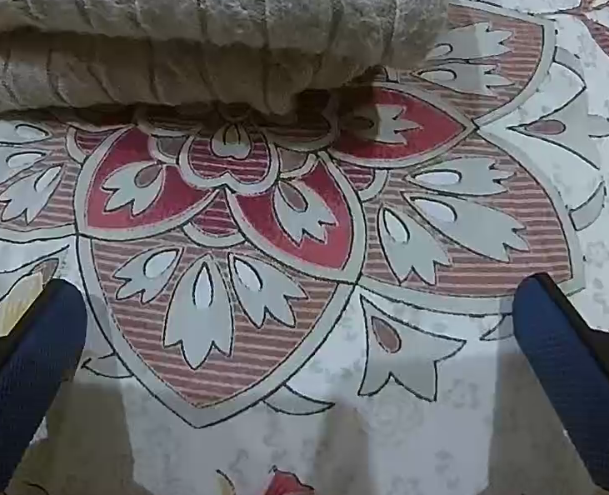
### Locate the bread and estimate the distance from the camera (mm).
No bread in view, so I can't say.

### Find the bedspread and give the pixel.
(591, 96)

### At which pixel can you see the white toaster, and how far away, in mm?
I don't see a white toaster.

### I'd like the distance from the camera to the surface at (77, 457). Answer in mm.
Maybe 115 mm.

